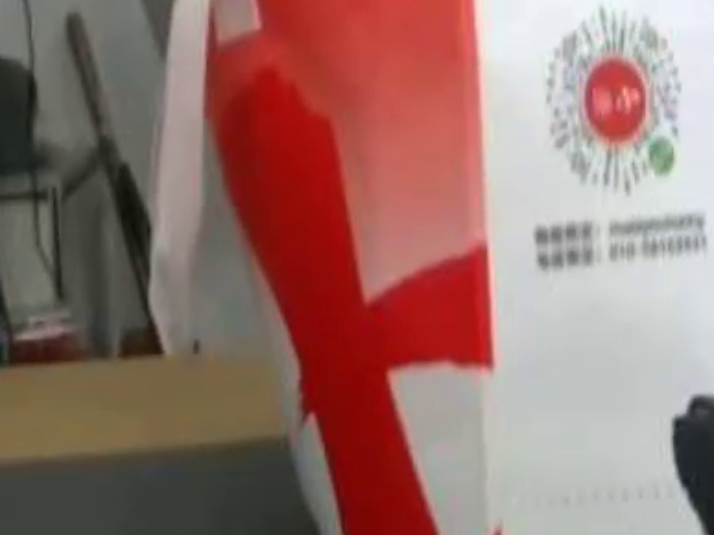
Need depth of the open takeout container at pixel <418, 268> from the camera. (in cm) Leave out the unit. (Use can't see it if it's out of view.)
can't see it
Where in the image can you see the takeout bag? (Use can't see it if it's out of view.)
<644, 231>
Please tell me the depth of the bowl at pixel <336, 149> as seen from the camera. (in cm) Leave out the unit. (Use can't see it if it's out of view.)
can't see it
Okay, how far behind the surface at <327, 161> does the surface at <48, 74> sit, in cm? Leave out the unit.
246.4
